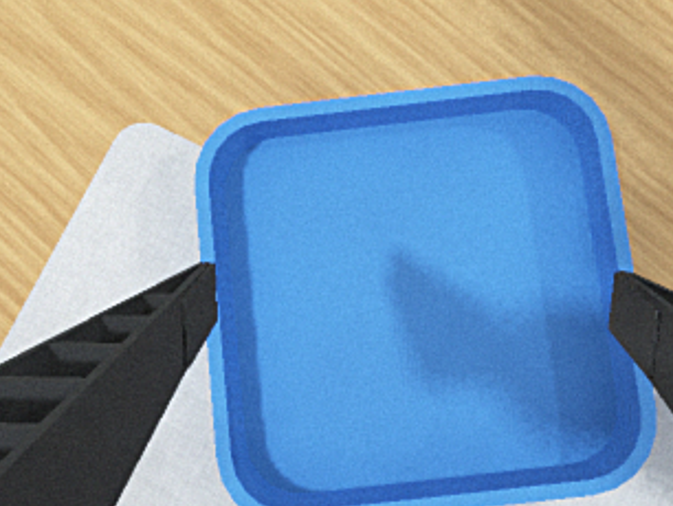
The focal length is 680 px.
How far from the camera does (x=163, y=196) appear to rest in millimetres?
327

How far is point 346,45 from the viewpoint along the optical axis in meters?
0.326

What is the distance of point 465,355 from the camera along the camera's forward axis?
30.6cm

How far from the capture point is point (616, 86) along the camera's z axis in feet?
1.031

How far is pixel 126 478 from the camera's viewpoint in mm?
119

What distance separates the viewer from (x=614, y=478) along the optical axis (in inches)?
10.59
